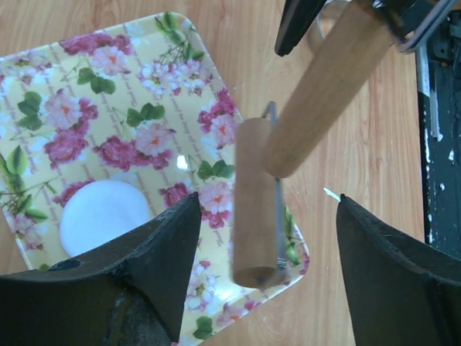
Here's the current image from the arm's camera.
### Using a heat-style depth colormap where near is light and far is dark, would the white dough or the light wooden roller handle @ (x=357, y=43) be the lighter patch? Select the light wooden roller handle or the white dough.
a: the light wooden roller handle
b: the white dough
a: the light wooden roller handle

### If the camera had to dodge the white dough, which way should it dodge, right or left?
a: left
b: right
b: right

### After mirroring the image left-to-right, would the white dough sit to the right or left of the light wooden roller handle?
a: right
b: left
a: right

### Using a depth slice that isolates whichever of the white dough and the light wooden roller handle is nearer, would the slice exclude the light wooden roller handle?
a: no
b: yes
a: no

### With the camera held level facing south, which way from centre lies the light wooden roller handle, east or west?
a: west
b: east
a: west

